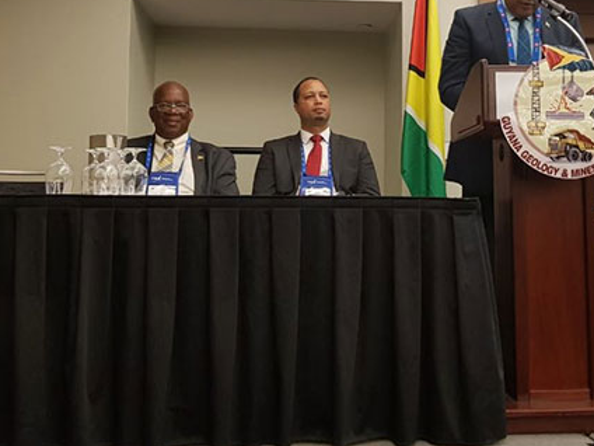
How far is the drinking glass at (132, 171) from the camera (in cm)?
196.7
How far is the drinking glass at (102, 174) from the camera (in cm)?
192.8
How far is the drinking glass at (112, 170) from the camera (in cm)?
193.5
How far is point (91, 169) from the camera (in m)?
1.958
